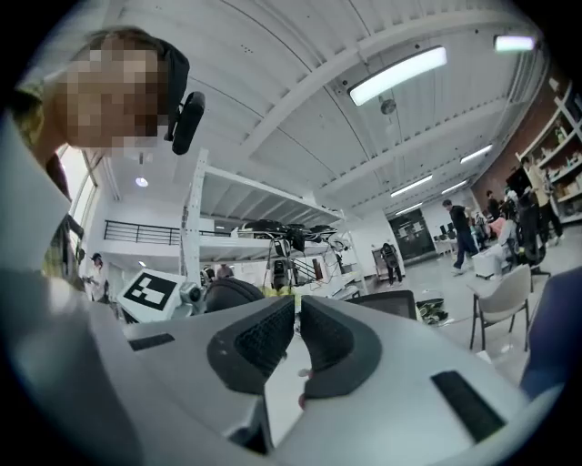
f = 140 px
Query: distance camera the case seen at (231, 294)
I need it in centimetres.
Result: Depth: 11.9 centimetres.
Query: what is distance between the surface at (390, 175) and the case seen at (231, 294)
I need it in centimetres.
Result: Looks like 413.9 centimetres.
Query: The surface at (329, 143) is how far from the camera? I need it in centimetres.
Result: Its depth is about 198.1 centimetres.
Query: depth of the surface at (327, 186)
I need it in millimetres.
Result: Maybe 3128 millimetres.
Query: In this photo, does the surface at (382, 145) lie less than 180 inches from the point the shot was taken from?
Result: Yes.
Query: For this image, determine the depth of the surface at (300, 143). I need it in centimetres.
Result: 190.3 centimetres.
